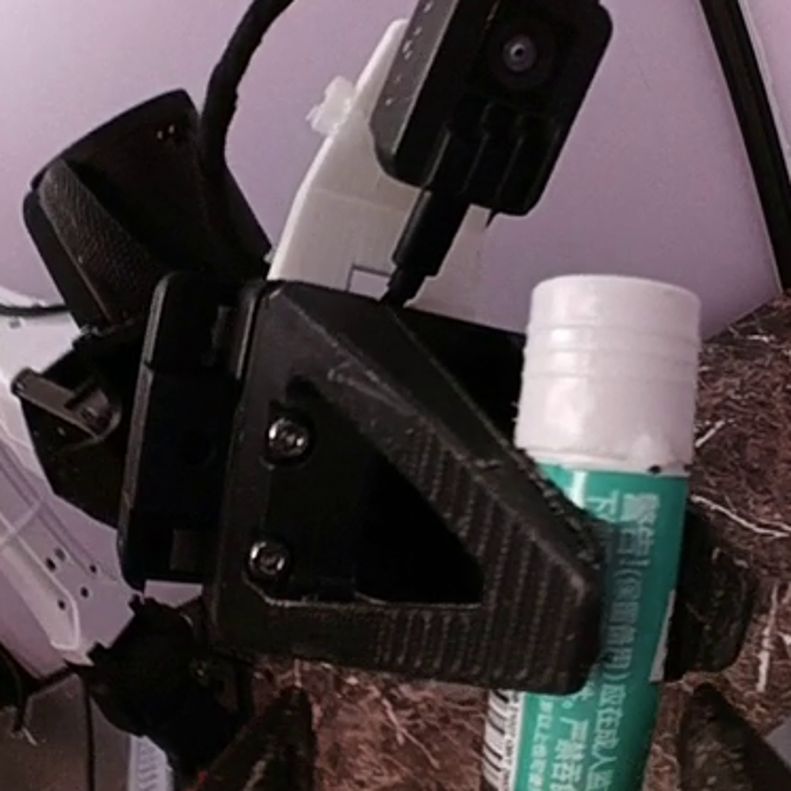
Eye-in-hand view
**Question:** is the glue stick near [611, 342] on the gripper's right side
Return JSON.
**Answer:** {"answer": true}

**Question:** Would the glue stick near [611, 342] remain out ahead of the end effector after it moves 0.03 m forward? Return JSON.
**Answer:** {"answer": false}

